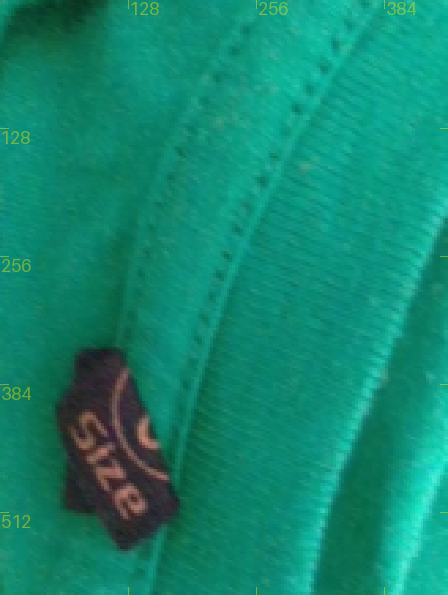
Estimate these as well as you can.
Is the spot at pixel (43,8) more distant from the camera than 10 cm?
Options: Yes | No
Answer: No
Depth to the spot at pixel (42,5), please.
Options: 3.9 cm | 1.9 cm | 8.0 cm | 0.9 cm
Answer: 8.0 cm
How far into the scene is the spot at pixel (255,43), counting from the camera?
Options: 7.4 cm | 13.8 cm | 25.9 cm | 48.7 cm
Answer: 7.4 cm
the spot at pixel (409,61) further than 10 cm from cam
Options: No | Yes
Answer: No
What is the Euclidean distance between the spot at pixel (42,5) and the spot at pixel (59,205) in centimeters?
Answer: 2.9 cm
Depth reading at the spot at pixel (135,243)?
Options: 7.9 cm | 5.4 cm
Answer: 7.9 cm
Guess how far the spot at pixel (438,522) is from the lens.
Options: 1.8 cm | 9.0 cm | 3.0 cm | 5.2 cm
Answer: 9.0 cm
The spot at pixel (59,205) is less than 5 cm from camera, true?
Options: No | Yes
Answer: No
